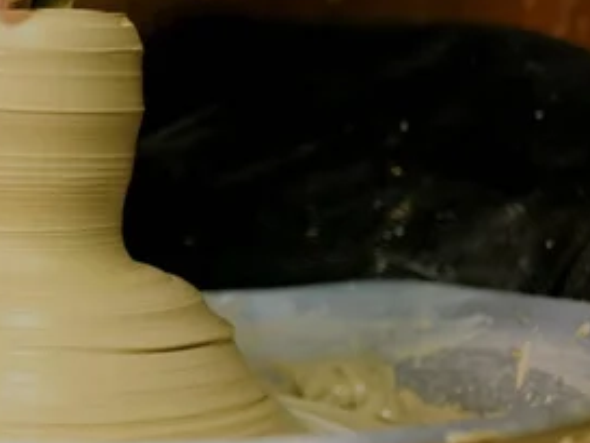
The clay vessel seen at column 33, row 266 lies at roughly 907 mm from the camera.
